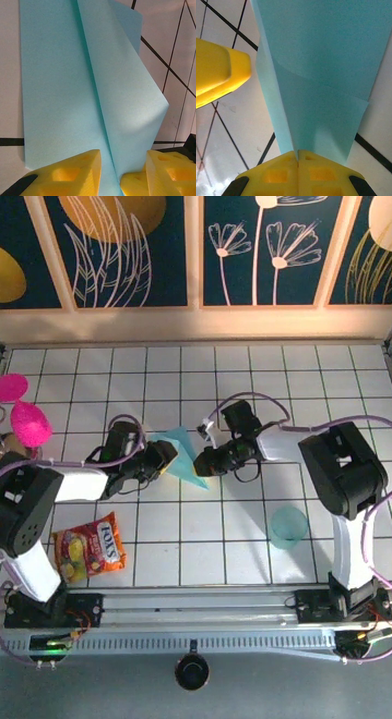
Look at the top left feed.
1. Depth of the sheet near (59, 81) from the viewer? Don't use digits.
Nine centimetres.
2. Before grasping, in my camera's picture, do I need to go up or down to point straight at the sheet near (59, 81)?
Up.
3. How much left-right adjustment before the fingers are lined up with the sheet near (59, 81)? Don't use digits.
Left four centimetres.
